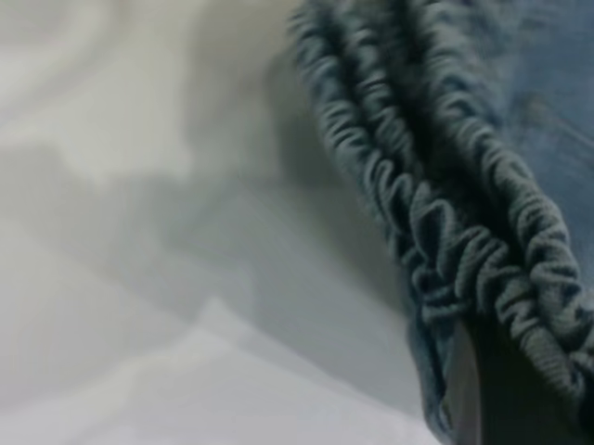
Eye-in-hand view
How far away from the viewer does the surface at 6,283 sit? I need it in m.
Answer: 0.160
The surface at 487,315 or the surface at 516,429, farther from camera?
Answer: surface at 487,315
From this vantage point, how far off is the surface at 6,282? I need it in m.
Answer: 0.160
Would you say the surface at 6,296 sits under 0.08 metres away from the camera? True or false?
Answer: false
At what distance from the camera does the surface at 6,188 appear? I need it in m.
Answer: 0.155
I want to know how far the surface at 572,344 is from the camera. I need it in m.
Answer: 0.107
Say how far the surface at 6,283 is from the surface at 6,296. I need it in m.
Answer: 0.004
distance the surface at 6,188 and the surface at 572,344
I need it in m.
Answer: 0.142
